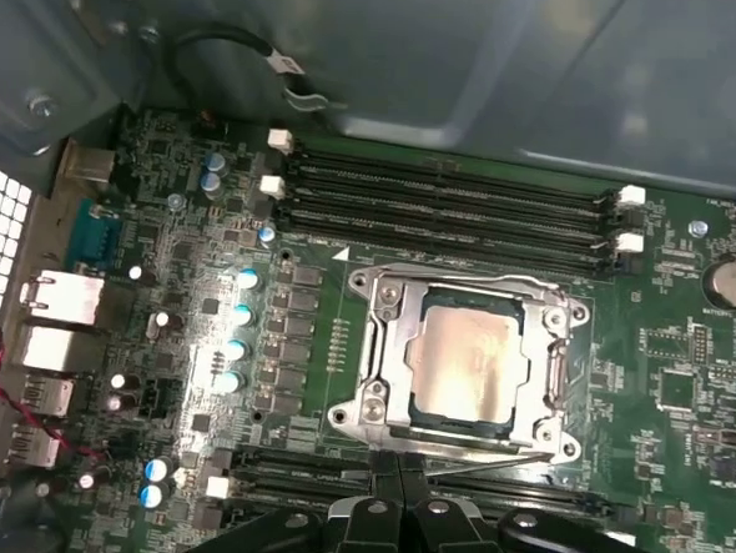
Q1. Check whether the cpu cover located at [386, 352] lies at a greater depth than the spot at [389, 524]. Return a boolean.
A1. true

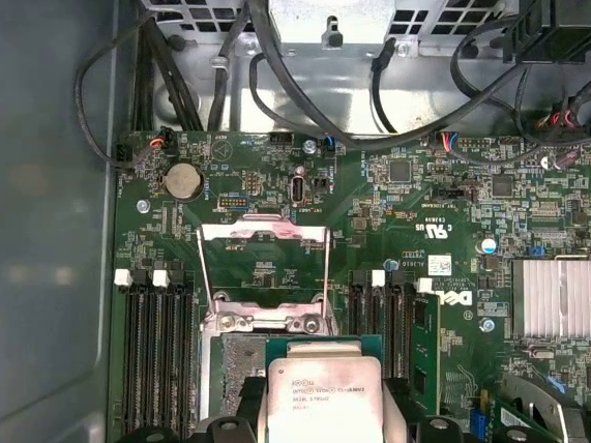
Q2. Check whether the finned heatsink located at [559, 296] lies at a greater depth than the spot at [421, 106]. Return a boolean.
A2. false

